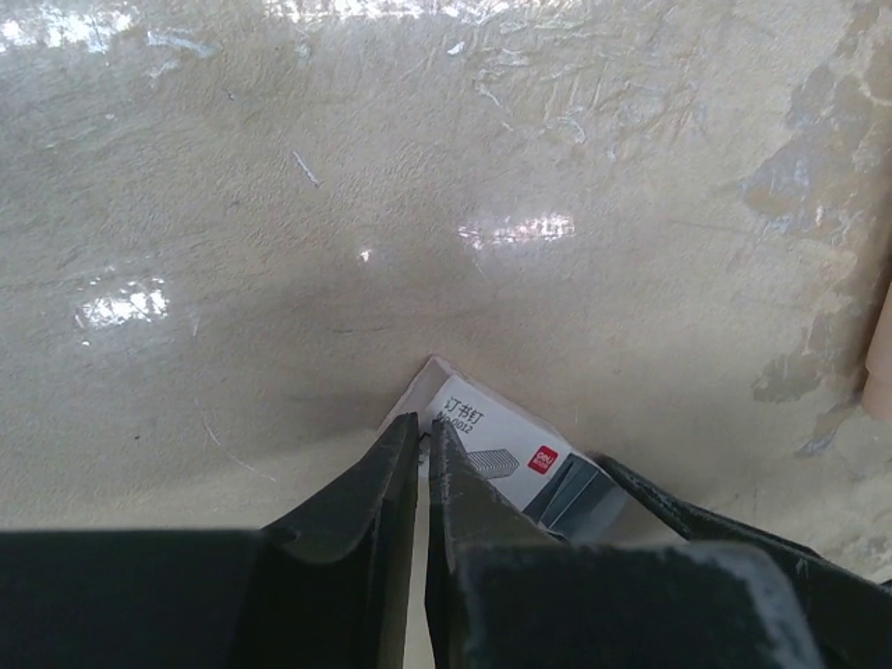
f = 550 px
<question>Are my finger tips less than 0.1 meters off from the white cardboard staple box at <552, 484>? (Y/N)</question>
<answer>Y</answer>
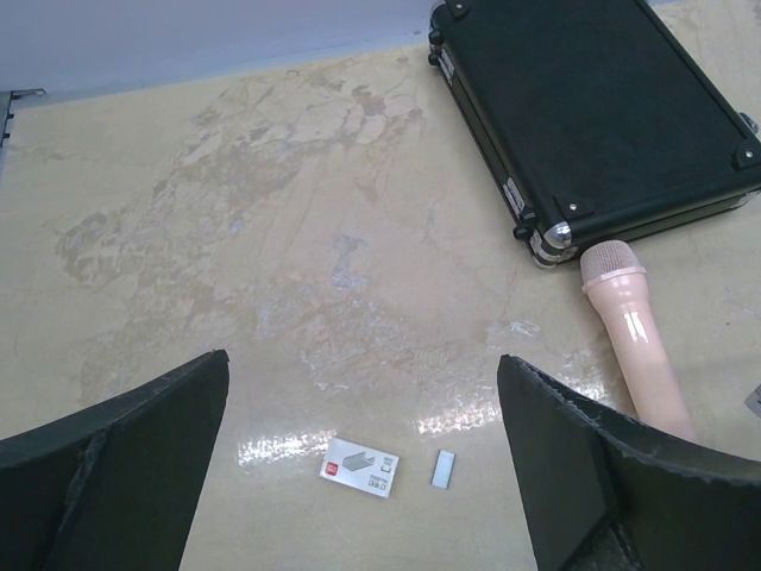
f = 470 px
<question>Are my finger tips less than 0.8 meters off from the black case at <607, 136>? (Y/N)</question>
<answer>Y</answer>
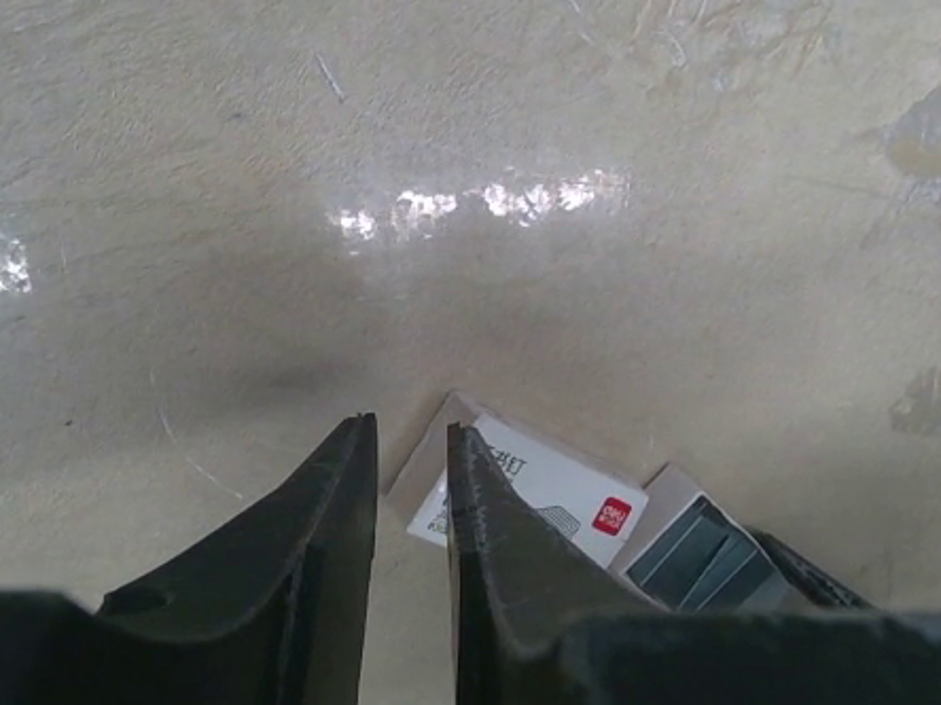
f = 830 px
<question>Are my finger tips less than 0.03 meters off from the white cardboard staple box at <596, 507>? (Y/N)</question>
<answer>N</answer>
